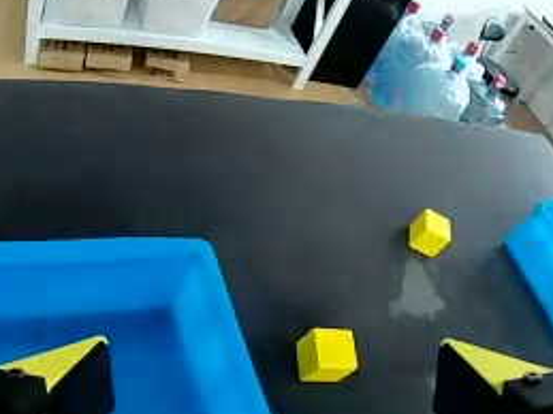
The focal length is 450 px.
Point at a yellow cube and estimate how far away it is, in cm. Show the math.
Location: (325, 353)
Opposite edges: (297, 355), (355, 355)
Span in pixels = 355 − 297 = 58 px
Physical span ≈ 4.0 cm
Depth = focal length × physical span / span in pixels = 450 × 4.0 / 58 = 31.0 cm
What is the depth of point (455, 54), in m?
1.863
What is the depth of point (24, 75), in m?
1.372
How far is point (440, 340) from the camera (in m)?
0.363
